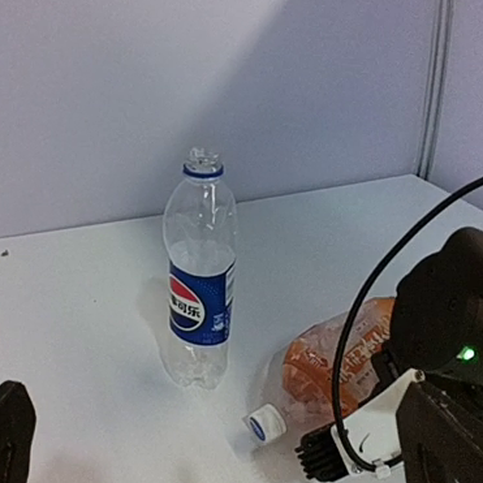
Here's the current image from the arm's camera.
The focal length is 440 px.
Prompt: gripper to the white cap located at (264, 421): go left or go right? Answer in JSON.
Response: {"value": "right"}

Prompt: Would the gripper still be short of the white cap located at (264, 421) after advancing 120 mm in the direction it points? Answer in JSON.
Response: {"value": true}

